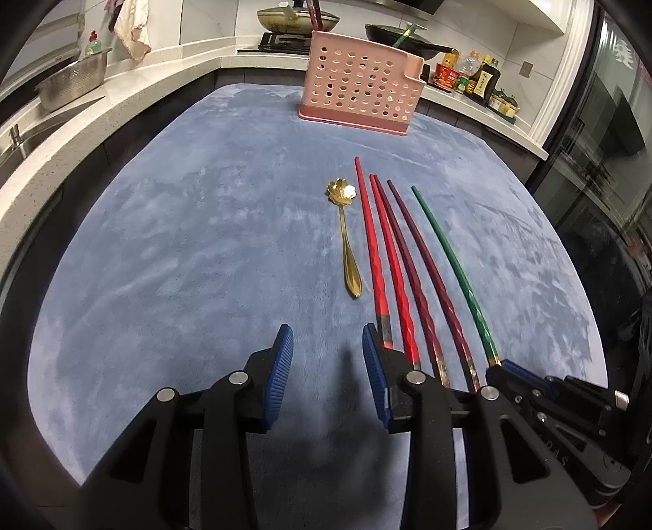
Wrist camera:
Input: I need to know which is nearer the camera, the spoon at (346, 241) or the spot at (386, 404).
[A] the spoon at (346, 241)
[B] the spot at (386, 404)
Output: B
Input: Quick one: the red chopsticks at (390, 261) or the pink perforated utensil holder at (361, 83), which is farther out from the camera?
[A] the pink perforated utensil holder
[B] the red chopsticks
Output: A
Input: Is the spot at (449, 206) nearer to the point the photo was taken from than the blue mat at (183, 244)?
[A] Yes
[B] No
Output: B
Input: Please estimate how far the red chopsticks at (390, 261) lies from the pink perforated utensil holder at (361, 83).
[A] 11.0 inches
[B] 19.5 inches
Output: A
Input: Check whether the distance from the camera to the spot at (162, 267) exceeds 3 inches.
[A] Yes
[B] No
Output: A
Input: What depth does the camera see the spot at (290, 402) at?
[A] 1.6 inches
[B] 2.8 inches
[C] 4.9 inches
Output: C
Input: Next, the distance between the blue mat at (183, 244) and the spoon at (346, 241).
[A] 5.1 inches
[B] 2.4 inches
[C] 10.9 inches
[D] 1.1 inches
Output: A
